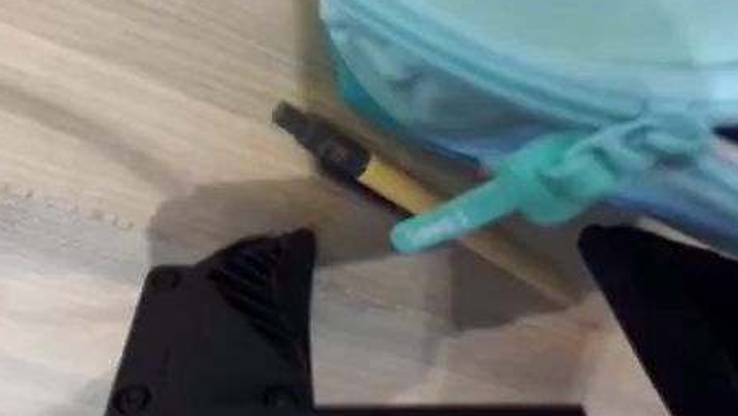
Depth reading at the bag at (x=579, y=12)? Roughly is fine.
Approx. 11 cm.
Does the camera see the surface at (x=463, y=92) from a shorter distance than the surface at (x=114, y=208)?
Yep.
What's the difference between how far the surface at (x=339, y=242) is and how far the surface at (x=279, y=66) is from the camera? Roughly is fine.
Approx. 3 cm.
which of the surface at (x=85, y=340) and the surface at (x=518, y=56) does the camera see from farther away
The surface at (x=85, y=340).
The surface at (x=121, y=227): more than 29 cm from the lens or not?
Nope.
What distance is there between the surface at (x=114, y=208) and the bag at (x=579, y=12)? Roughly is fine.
Approx. 14 cm.
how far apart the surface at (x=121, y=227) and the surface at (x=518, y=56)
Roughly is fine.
Approx. 13 cm.
